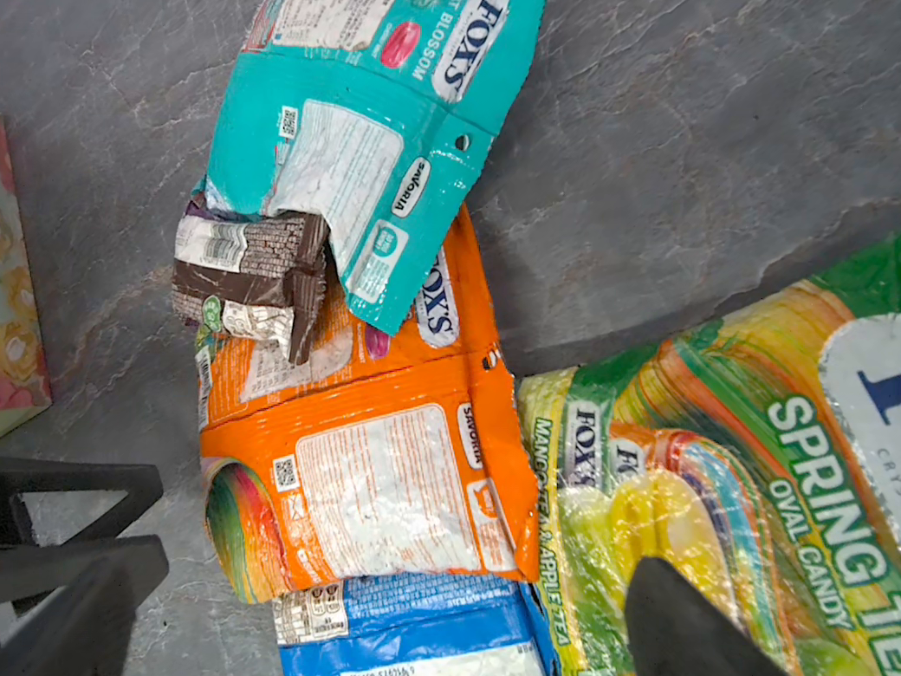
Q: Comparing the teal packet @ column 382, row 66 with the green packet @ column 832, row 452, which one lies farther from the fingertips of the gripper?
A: the teal packet
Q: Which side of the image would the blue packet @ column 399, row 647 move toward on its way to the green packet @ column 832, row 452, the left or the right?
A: right
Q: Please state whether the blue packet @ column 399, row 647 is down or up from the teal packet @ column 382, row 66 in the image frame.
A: down
